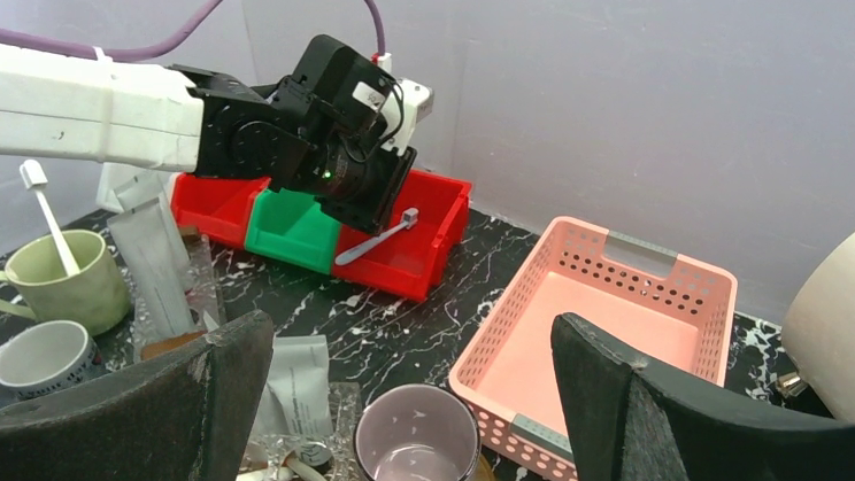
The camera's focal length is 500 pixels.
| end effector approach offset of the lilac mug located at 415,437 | 2.8 inches |
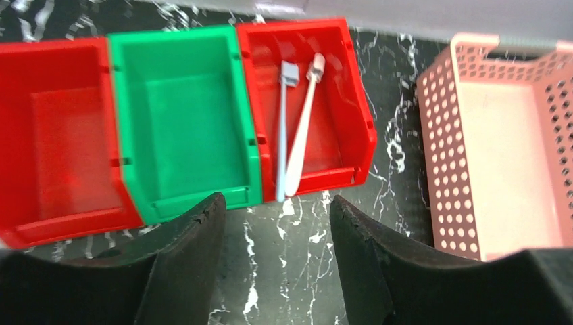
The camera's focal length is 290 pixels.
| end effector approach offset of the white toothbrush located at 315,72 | 9.4 inches |
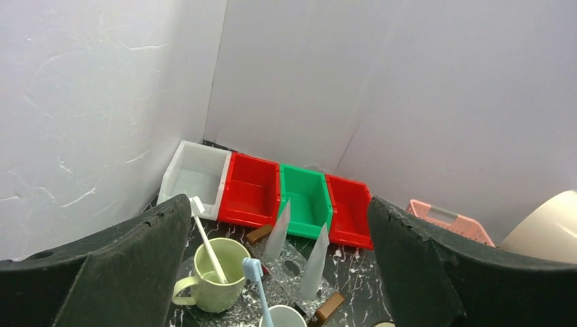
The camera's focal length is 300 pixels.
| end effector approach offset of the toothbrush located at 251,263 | 2.3 inches |
